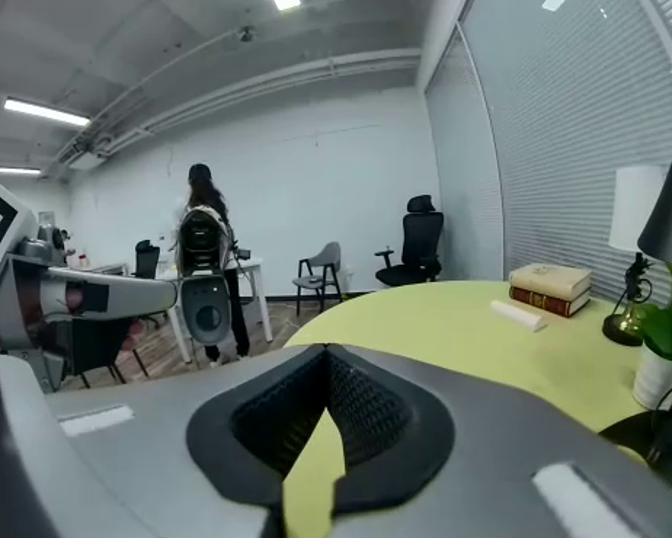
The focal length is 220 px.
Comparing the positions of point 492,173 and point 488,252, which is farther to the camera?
point 488,252

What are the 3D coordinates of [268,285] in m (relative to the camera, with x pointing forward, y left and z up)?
(3.020, 0.946, -0.250)

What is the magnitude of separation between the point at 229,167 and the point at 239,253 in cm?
207.1

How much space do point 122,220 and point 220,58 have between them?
344.0 centimetres

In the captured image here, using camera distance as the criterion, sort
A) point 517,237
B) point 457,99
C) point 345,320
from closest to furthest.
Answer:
point 345,320, point 517,237, point 457,99

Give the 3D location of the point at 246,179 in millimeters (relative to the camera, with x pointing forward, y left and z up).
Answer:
(2706, 1243, 1212)

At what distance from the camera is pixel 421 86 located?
194.6cm

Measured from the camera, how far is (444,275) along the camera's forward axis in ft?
8.19

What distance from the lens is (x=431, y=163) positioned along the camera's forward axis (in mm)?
2298

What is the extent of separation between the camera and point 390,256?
267.2cm

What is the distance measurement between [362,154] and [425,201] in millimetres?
969

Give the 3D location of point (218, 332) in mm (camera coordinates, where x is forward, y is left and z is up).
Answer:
(1323, 752, -431)

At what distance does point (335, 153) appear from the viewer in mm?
2478

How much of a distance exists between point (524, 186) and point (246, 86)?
286.8cm

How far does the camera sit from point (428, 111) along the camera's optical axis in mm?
1993

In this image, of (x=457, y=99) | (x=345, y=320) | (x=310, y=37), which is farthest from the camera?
(x=310, y=37)

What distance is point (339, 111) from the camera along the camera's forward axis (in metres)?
2.34

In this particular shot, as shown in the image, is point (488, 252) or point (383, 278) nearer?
point (488, 252)

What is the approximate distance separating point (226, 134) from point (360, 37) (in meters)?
2.29

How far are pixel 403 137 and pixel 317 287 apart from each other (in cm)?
202.8

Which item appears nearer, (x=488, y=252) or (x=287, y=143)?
(x=488, y=252)

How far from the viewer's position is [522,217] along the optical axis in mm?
975

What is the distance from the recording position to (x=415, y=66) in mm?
1779
